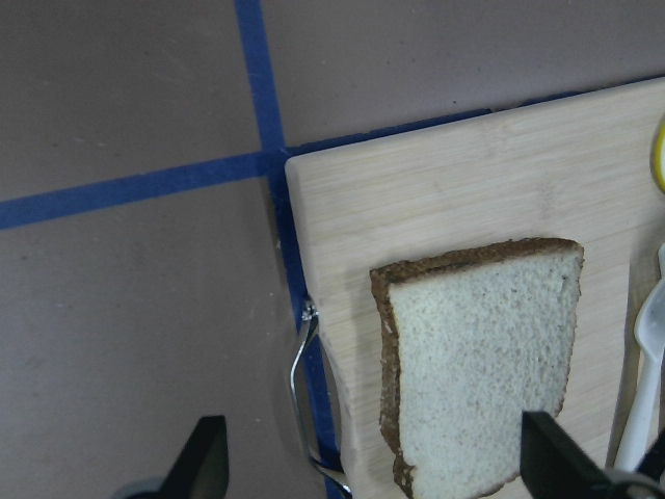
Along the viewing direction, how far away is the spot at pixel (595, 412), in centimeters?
29.4 centimeters
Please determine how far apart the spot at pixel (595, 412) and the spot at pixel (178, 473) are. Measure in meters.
0.270 meters
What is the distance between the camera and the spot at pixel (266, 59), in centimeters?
18.6 centimeters
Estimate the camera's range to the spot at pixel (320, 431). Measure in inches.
9.6 inches
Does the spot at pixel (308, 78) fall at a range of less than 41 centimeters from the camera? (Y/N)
Y
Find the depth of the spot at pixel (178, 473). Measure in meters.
0.113 meters
